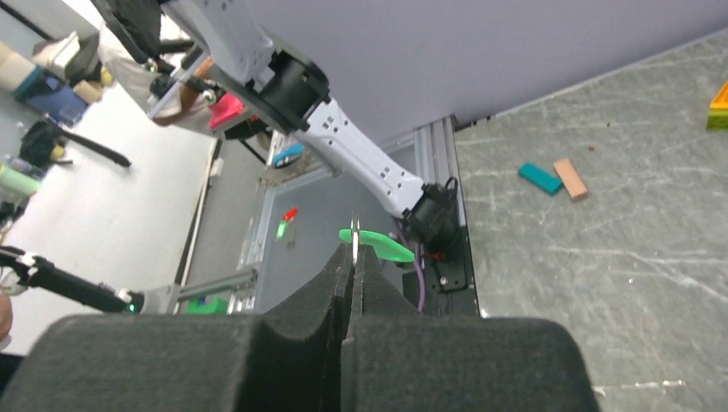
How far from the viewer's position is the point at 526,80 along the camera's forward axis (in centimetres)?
72.8

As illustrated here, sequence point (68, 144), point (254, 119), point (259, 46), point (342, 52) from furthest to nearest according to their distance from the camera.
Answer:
1. point (68, 144)
2. point (254, 119)
3. point (342, 52)
4. point (259, 46)

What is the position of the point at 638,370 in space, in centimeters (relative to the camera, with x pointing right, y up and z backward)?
(32.0, -19.8, -44.0)

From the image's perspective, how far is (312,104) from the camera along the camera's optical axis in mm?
482

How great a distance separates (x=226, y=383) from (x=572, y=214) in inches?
25.03

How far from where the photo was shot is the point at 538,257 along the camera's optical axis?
568 mm

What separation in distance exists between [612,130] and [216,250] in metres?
2.302

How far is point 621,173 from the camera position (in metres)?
0.569

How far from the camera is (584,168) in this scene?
60.4cm

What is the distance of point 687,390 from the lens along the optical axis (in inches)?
16.13

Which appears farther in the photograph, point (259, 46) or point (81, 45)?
point (81, 45)

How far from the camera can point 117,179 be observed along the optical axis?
2349mm

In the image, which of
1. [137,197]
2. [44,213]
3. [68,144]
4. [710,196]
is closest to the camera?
[710,196]

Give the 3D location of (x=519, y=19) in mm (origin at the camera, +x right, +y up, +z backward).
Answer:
(255, 317, -633)

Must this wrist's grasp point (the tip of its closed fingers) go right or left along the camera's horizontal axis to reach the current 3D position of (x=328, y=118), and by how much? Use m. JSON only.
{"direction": "left", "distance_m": 0.050}

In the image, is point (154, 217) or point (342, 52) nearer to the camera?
point (342, 52)

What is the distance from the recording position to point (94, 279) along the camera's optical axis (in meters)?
2.064

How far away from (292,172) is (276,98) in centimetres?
57.5

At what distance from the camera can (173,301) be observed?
3.125 feet

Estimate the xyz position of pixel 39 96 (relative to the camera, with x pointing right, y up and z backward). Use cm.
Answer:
(-198.2, 64.6, -220.8)

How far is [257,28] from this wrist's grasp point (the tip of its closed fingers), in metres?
0.356

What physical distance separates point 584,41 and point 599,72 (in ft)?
0.269

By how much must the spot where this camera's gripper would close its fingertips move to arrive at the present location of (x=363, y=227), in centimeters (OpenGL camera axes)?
(-0.9, -3.1, -63.4)

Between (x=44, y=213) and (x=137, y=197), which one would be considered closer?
(x=44, y=213)

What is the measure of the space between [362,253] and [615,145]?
2.048 ft

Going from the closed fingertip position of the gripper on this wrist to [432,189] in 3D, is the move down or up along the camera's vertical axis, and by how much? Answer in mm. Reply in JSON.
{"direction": "up", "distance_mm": 41}

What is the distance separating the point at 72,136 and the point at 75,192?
35.2 centimetres
